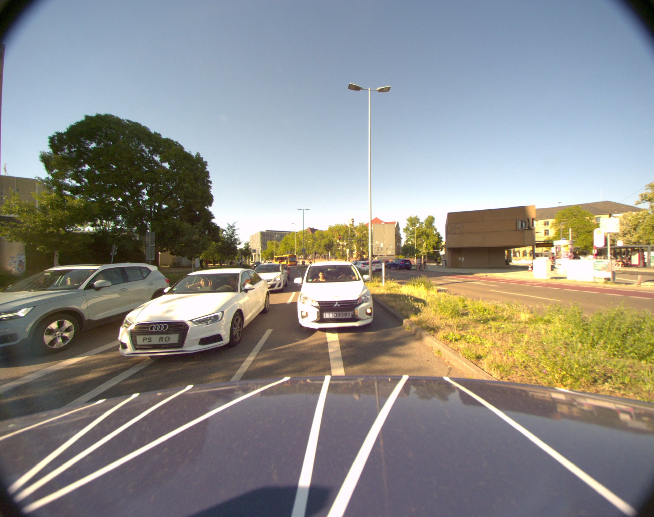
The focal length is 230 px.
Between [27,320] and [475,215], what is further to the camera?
[475,215]

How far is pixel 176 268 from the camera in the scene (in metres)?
39.2

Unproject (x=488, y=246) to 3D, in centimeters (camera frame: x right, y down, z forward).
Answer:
(2009, -179, 2874)

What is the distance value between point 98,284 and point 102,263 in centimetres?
3753

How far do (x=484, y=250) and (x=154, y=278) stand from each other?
36.8 metres

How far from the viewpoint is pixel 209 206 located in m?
36.5

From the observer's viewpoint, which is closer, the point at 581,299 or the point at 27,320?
the point at 27,320

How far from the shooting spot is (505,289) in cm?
1147

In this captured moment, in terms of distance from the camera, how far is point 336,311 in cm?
453

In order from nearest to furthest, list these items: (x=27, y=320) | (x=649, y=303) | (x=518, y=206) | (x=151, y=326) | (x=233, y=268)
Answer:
(x=151, y=326), (x=27, y=320), (x=649, y=303), (x=518, y=206), (x=233, y=268)

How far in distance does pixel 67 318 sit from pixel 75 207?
27.3 ft

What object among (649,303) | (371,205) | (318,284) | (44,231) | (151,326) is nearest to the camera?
(151,326)

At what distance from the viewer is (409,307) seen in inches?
251

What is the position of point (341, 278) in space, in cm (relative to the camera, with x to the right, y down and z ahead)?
(36, 48, 645)

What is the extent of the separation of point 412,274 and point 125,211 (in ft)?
112

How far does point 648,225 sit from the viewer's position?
5005 cm

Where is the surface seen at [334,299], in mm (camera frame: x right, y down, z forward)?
(132, 784, 4741)

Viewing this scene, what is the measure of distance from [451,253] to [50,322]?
3756cm

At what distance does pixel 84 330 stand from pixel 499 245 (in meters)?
35.3

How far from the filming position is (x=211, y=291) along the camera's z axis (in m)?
5.72

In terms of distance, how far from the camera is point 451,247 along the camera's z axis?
100 ft

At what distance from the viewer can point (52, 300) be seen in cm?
442

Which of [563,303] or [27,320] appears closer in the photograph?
[27,320]
